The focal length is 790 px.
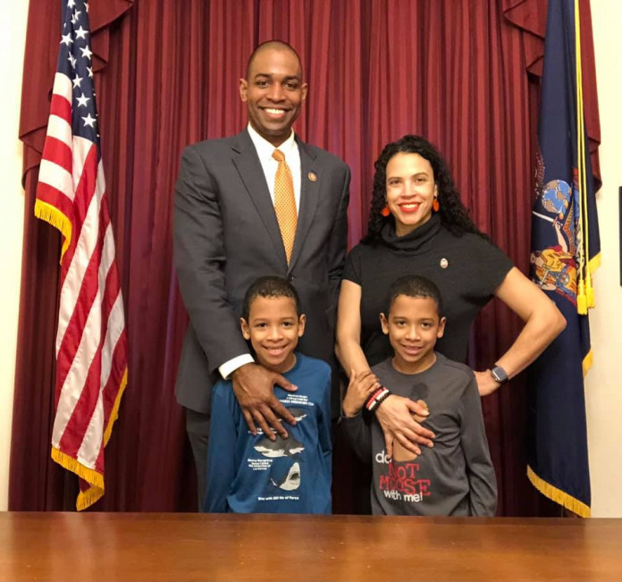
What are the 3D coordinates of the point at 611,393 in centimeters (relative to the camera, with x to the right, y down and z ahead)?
(128, 44, 335)

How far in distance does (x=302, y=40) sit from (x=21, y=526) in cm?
252

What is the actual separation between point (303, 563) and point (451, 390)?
1.27 m

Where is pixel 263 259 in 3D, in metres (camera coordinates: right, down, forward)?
(-0.15, -0.10, 2.49)

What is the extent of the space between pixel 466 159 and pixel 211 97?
3.64 feet

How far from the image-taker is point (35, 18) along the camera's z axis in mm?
3205

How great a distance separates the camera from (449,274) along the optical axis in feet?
8.30

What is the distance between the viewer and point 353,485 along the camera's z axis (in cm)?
307

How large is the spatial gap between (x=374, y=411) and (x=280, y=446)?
30cm

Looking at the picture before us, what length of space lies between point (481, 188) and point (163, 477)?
1.78 m

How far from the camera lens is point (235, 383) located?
232cm

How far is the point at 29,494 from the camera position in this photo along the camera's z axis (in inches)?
126

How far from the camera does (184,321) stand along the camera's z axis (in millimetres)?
3273

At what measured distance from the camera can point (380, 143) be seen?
3.34 meters

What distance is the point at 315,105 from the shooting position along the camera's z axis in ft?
10.9

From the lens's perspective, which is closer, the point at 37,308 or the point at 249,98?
the point at 249,98

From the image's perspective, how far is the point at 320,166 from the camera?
8.70 ft

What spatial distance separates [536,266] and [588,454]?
0.87 meters

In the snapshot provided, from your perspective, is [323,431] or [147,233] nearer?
[323,431]

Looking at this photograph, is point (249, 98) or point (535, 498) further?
point (535, 498)

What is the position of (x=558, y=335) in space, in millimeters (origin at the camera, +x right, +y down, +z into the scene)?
(944, 170, 2994)
